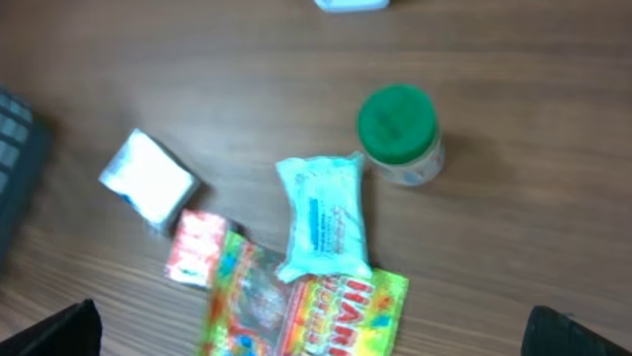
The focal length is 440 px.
Operator: Distance of the spot at <352, 311> from the lens?
Robot: ~40.2cm
Operator: What distance is the spot at <166, 227> from the camera at?
Robot: ~49.5cm
Operator: Give me the depth of the spot at <388, 258>.
Robot: ~41.2cm
Operator: Depth of the spot at <23, 163> from the viewer?
Robot: ~59.6cm
